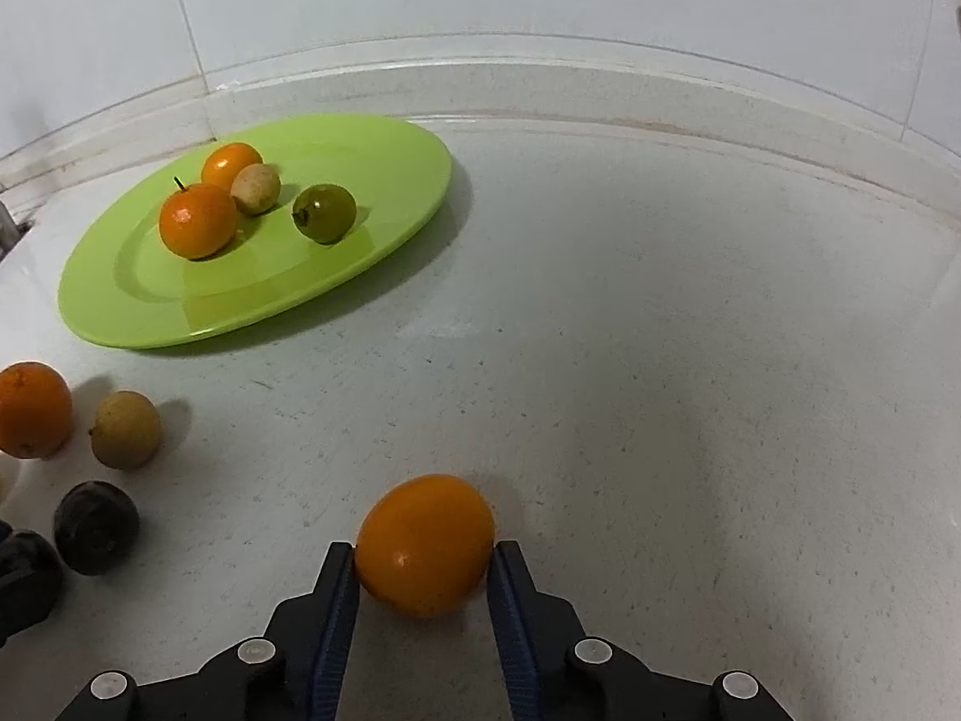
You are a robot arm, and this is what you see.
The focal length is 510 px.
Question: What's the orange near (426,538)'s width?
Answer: Roughly 0.029 m.

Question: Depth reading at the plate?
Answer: Roughly 0.211 m.

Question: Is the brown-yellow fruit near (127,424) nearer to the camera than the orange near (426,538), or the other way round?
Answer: The orange.

